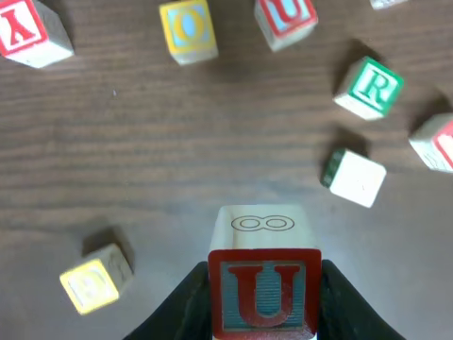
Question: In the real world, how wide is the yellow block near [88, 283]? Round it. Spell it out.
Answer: Three centimetres

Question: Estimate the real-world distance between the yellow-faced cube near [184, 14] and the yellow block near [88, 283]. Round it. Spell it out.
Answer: Eighteen centimetres

